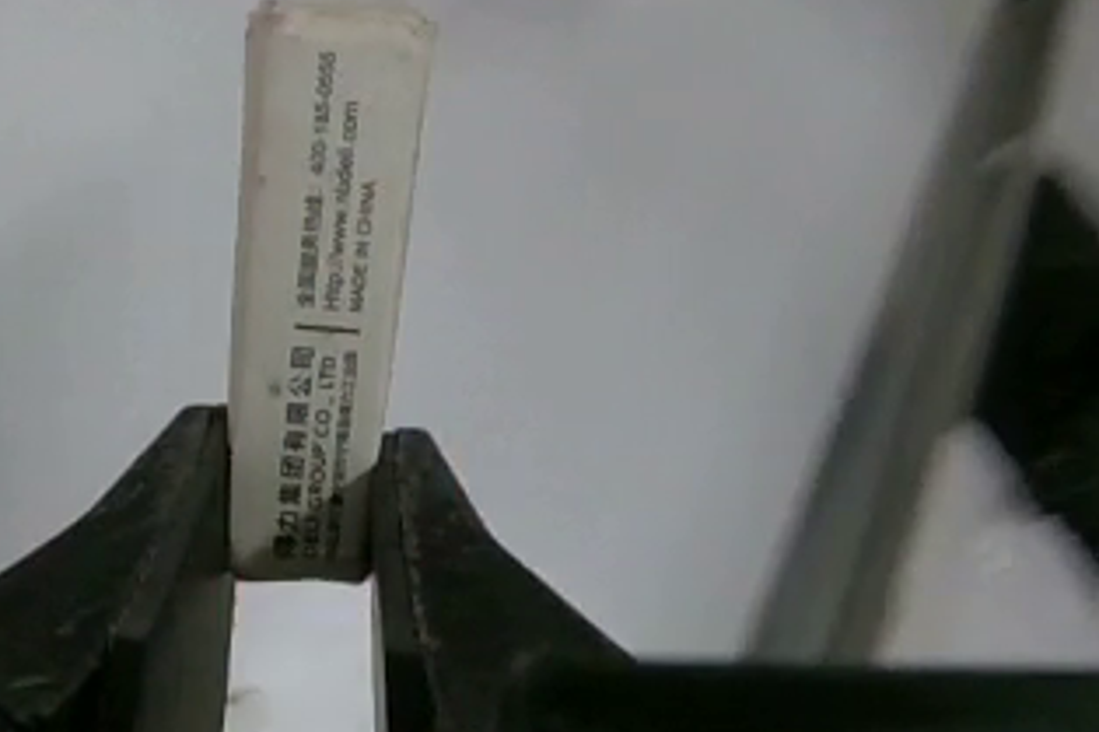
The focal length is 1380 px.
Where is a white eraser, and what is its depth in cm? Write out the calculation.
Pixel: (327, 267)
Edges: (237, 284), (401, 293)
Apparent size = sqrt((401 - 237)^2 + (293 - 284)^2) = 164 px
Real size: about 1.5 cm
Depth = focal length * real size / apparent size = 1380 * 1.5 / 164 = 12.6 cm
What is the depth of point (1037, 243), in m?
0.65
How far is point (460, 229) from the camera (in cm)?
44.1
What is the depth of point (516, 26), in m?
0.49
